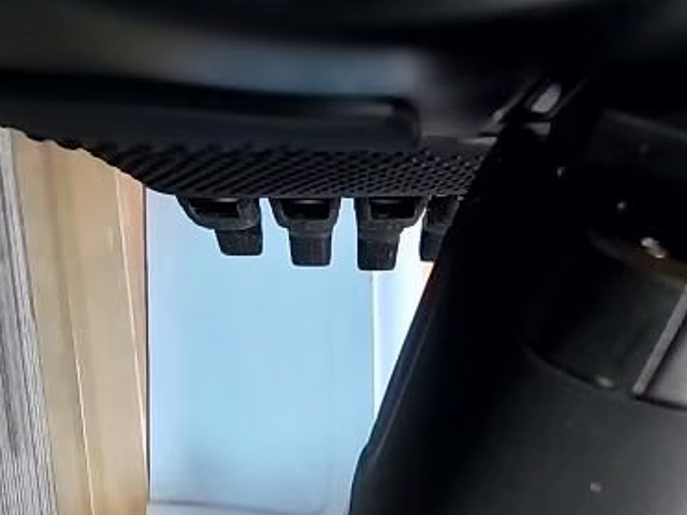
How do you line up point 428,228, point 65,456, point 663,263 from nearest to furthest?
1. point 663,263
2. point 428,228
3. point 65,456

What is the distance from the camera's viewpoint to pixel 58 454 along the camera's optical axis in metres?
0.508

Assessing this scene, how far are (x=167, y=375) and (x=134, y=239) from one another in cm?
10.9

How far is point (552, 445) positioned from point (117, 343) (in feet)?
1.490

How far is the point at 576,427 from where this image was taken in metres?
0.046

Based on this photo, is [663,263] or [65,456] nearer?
[663,263]

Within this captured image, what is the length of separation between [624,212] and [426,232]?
4.25 inches

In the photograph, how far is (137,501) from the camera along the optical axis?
17.09 inches

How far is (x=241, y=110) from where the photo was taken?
2.20 inches

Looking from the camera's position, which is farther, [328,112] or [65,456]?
[65,456]

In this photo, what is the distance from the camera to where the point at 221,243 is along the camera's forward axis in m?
0.165

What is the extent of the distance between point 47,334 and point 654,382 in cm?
55.8

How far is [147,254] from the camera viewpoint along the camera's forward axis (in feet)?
1.394

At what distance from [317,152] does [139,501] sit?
0.438 m

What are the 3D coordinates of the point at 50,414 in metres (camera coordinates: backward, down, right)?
(-0.513, 0.145, -0.271)

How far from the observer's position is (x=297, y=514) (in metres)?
0.311

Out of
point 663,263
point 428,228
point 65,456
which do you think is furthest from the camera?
point 65,456

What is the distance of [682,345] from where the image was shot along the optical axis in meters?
0.044

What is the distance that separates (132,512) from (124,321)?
154 millimetres

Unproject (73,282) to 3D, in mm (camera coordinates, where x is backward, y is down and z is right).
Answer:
(-489, 22, -234)

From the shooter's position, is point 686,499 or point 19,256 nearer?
point 686,499

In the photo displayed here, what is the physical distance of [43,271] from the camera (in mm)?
516

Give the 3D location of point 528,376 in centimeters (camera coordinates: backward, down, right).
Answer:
(-4.6, 1.0, 1.5)
